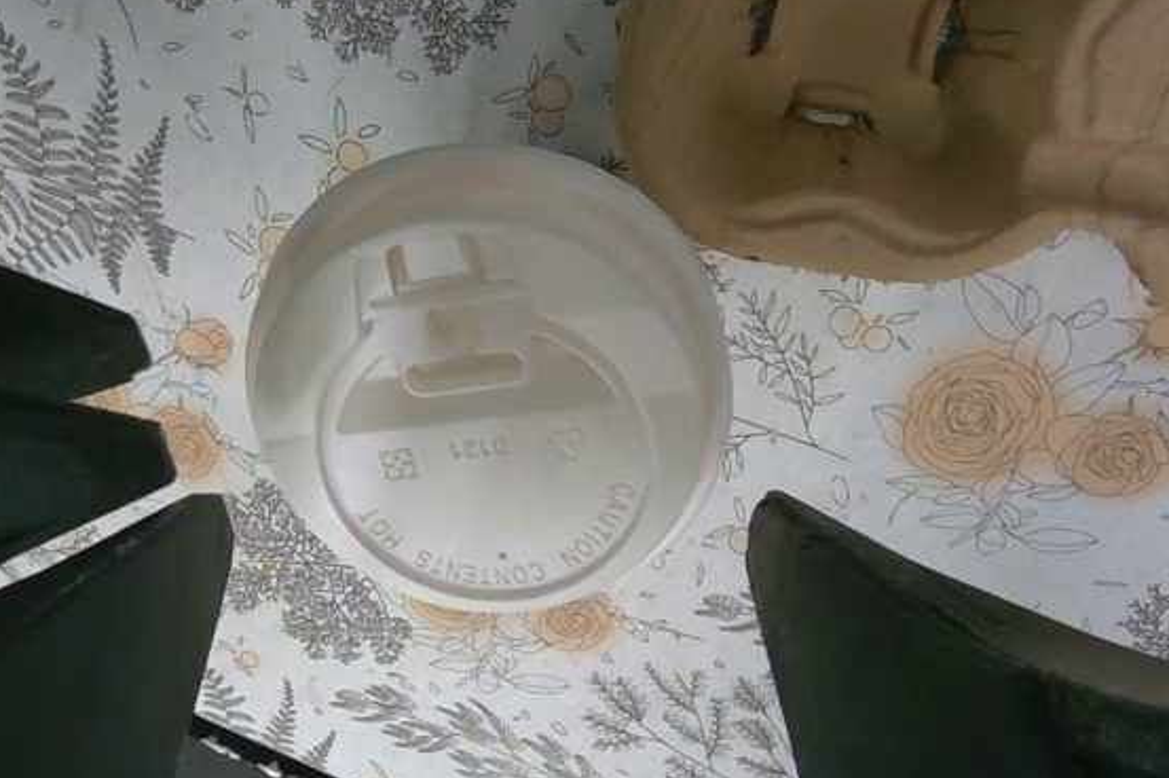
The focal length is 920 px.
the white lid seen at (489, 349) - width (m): 0.08
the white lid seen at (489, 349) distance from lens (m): 0.15
